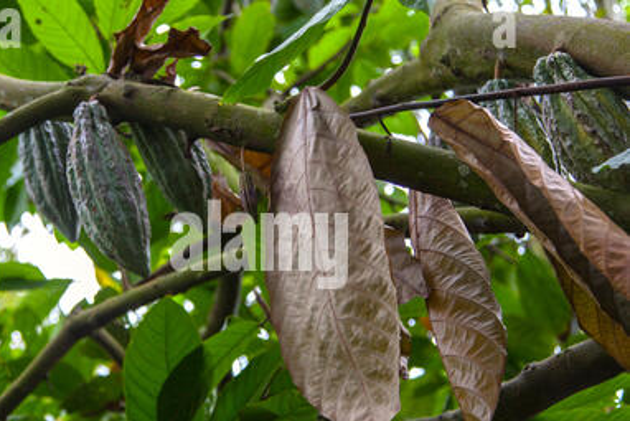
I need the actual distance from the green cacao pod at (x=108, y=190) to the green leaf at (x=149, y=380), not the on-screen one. 34.8 cm
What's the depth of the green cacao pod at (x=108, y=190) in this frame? 119.8 cm
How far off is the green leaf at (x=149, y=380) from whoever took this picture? 148.4 cm
